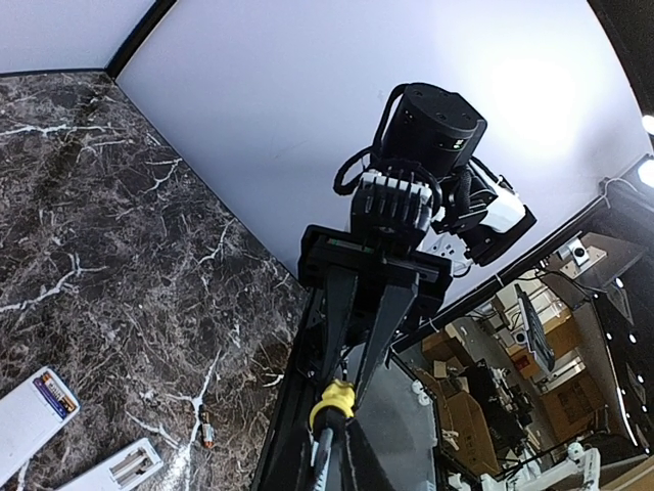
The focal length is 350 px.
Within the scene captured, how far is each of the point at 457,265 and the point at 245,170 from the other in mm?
491

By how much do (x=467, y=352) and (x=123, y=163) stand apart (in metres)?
3.515

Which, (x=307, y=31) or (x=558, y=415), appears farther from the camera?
(x=558, y=415)

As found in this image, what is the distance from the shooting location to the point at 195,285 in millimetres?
517

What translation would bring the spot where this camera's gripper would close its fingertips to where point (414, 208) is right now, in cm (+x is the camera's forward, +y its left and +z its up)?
(5.9, -4.0, 7.1)

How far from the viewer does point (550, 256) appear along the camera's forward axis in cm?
74.7

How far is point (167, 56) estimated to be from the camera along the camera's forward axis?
0.685m

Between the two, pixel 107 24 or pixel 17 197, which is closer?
pixel 17 197

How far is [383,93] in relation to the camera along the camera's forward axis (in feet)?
2.173

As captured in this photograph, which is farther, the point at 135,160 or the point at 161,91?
the point at 161,91

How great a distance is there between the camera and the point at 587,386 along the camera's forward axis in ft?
13.867

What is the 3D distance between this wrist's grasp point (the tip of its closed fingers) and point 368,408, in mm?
650

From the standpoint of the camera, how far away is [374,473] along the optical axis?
0.208 feet

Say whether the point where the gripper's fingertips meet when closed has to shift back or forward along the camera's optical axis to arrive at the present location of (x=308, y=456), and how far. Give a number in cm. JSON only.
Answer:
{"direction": "back", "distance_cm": 2.1}

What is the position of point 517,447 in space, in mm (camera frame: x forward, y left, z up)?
(3057, -2243, -2254)

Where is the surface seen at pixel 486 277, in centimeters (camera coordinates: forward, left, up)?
(78.9, -41.3, -7.5)

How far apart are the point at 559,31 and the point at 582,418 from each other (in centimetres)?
594.3

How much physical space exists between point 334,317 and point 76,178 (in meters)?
0.454

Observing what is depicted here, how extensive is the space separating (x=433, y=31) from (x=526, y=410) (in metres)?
3.906

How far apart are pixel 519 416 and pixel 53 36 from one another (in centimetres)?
439.3

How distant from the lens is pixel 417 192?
15.0 centimetres

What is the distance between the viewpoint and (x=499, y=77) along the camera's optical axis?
0.606 metres

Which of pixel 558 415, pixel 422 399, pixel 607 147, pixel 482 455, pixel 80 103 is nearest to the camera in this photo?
pixel 80 103

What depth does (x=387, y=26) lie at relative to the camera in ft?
1.981

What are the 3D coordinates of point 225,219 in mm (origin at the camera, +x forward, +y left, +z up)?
(697, 189, 56)

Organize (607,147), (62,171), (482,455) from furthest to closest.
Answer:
(482,455) > (607,147) > (62,171)

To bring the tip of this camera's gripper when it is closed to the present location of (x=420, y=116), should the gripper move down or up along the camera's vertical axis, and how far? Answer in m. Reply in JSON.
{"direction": "up", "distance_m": 0.138}
